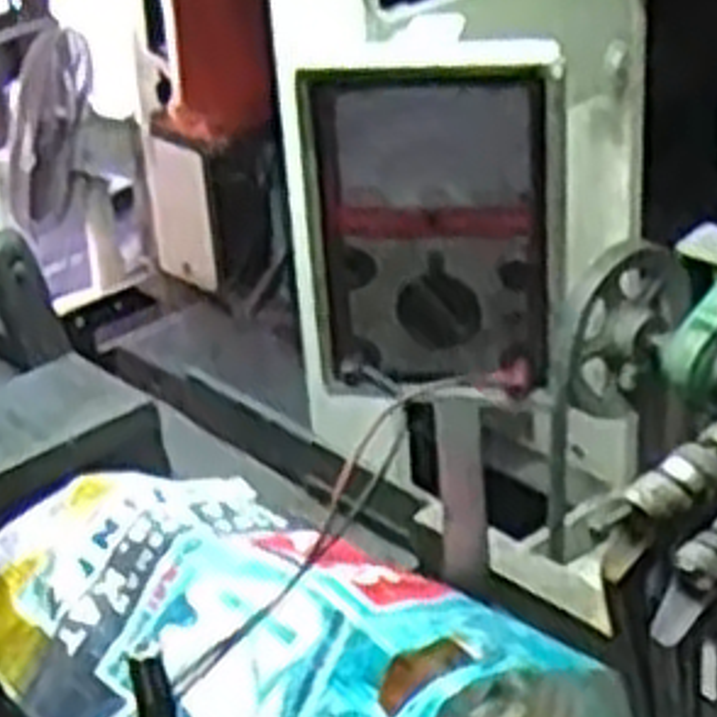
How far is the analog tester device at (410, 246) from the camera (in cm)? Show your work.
Edges: (425, 71), (425, 382)
Physical span ≈ 14.9 cm
Apparent span = 382 - 71 = 311 px
Focal length ≈ 1570 px
Depth = focal length * physical span / apparent span = 1570 * 14.9 / 311 = 75.2 cm
